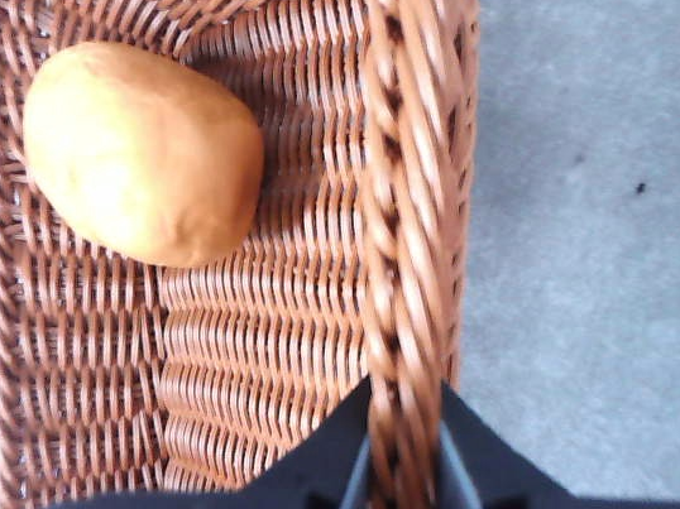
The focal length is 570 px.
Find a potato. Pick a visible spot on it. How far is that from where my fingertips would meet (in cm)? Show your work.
Where the fingertips would meet: pixel (408, 384), depth ≈ 13.4 cm
Potato: pixel (140, 150), depth ≈ 14.8 cm
Ahead = object depth − fingertip depth = 14.8 − 13.4 = 1.4 cm
Right of the fingertips ≈ -6.9 cm
Down from the fingertips ≈ -5.8 cm
Straight-line distance = √(ahead² + right² + down²) = √(1.4² + (-6.9)² + (-5.8)²) = 9.1 cm
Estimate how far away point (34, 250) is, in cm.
19.7
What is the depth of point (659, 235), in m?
0.20
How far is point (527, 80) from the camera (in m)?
0.22
